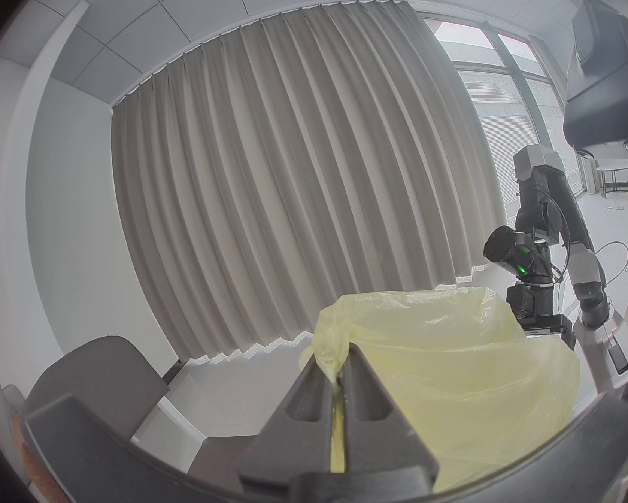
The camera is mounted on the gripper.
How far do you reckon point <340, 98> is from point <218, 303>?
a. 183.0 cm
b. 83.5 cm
a. 183.0 cm
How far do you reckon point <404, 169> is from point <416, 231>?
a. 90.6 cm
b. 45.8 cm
b. 45.8 cm
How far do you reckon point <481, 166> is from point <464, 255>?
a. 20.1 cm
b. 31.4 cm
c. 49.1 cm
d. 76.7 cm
d. 76.7 cm
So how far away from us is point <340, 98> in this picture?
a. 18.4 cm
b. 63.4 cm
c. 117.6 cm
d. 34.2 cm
c. 117.6 cm
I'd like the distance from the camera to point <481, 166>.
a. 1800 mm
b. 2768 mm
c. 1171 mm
c. 1171 mm
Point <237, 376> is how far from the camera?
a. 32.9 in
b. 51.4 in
b. 51.4 in
